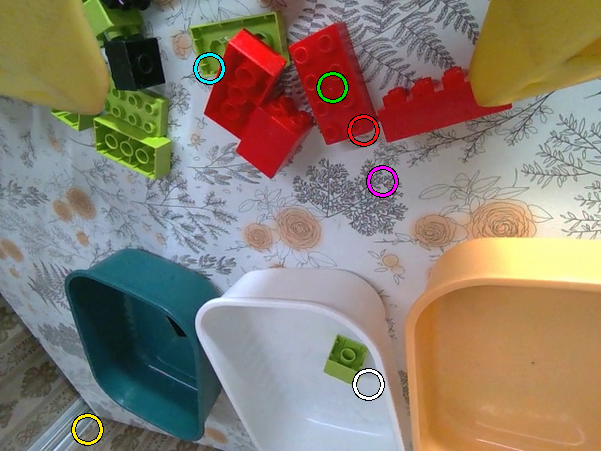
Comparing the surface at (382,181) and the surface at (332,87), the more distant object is the surface at (382,181).
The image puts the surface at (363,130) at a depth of 22.1 centimeters.
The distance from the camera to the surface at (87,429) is 74.1 centimeters.
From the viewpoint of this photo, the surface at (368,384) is 36.2 centimeters away.
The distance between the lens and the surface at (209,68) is 25.3 centimeters.
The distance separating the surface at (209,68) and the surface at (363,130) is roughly 11.8 centimeters.
